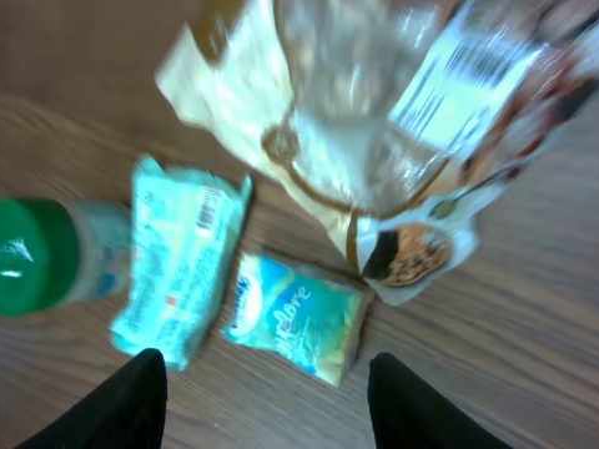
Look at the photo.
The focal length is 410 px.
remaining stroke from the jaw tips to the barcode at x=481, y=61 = 10.9 centimetres
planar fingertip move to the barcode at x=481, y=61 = right by 8.7 centimetres; up by 6.3 centimetres
